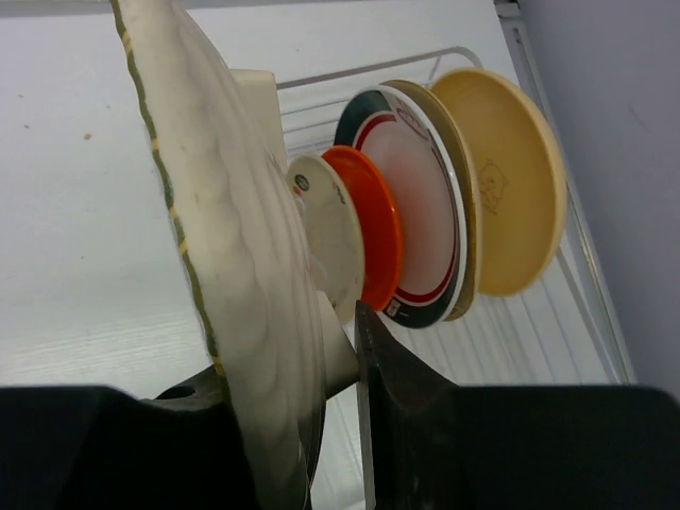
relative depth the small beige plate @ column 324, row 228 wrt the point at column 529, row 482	32.1 cm
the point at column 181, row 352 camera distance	39.9 cm
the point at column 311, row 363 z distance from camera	9.3 cm
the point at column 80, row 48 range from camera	44.9 cm
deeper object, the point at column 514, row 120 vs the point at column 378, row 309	The point at column 378, row 309
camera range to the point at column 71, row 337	38.5 cm
